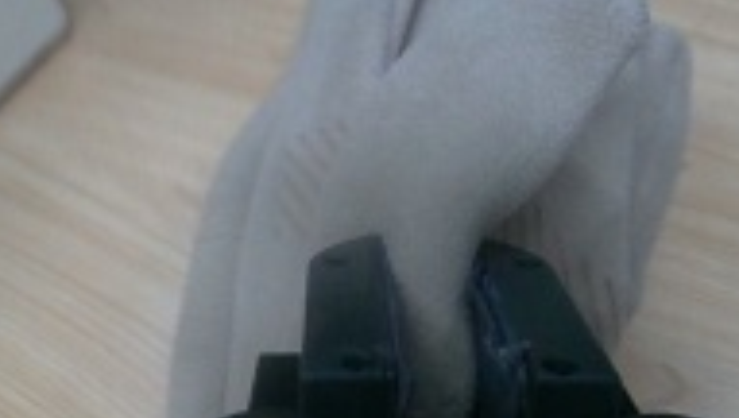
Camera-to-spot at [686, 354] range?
19.0 centimeters.
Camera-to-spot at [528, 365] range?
7.5 centimeters.
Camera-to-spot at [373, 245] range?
9.8 centimeters.
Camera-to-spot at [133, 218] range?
22.9 centimeters.
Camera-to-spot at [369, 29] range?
13.0 centimeters.
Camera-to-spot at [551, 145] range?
9.6 centimeters.
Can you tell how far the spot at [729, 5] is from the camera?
26.1 centimeters.
